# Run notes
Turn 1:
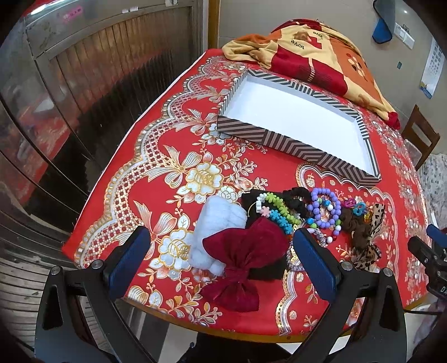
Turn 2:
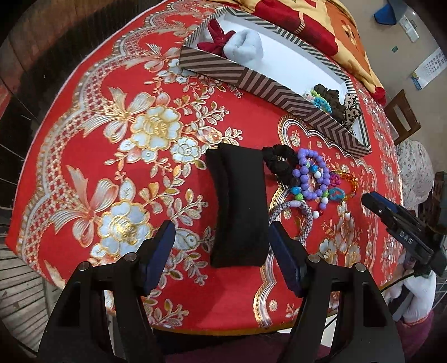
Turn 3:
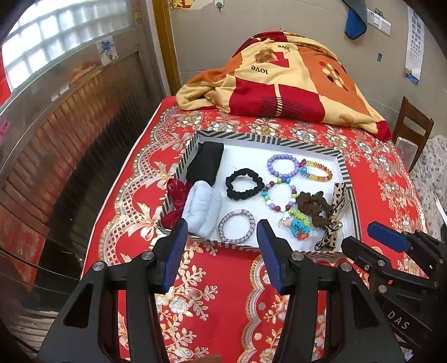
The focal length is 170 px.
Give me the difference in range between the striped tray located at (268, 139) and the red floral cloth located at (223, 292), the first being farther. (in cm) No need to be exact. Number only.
13
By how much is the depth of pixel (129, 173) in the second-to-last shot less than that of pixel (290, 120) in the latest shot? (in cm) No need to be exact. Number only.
29
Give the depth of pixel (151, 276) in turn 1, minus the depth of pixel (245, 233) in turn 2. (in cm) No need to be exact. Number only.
4
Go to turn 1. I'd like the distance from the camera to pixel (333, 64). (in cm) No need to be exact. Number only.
41
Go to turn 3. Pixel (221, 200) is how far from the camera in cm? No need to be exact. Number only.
28
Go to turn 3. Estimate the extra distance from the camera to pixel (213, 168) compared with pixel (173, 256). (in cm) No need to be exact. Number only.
22
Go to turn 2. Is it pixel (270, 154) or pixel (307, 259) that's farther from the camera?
pixel (270, 154)
